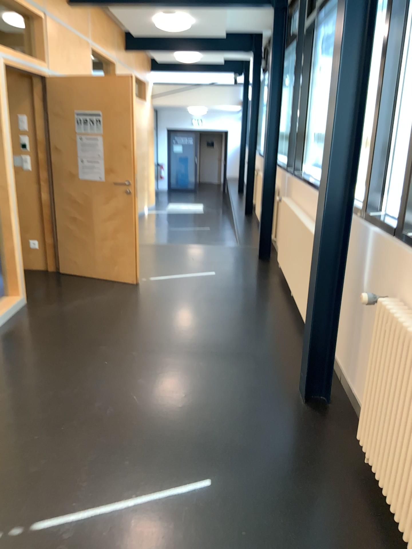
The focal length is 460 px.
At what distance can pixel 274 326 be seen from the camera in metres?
3.83

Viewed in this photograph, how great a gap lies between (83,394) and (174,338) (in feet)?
3.10

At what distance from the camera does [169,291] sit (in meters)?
4.55

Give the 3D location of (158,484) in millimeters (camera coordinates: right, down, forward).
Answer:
(-210, 981, 2080)

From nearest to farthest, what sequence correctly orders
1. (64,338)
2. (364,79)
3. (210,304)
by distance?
1. (364,79)
2. (64,338)
3. (210,304)

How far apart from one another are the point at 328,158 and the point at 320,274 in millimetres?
629

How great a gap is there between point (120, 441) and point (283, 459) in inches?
32.6

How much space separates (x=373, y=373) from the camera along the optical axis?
2.08 metres

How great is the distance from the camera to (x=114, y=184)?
4.58 meters

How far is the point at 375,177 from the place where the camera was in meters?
2.70

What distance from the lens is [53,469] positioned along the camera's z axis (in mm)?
2146

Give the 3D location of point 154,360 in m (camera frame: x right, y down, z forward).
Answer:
(-0.35, 0.64, 3.20)

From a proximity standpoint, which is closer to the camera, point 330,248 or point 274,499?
point 274,499

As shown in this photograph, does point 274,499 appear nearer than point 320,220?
Yes

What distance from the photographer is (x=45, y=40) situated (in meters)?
4.31

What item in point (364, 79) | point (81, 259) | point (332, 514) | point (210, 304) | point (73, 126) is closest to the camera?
point (332, 514)

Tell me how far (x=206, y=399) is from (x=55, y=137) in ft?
10.6

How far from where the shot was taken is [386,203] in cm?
261

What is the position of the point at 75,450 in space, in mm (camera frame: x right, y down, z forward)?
(-645, 903, 2275)

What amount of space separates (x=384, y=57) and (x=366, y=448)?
79.5 inches

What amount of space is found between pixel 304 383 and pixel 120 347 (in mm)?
1368

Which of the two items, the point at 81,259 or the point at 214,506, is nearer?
the point at 214,506

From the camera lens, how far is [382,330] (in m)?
2.01
